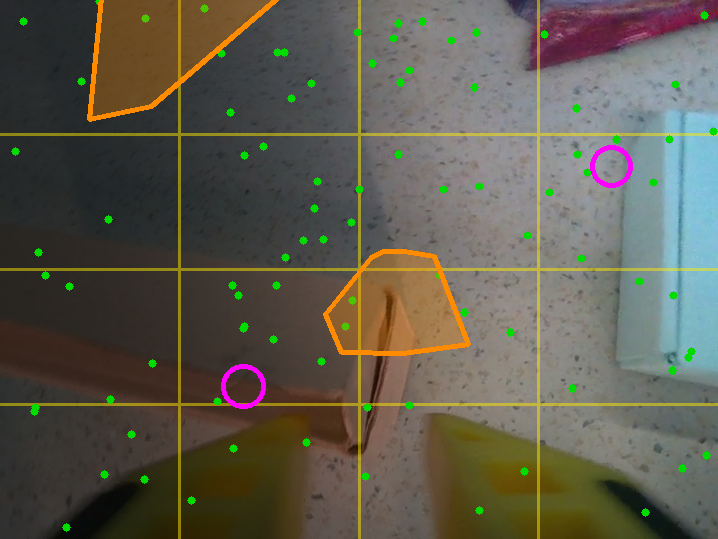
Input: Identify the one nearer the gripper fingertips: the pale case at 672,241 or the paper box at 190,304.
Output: The paper box.
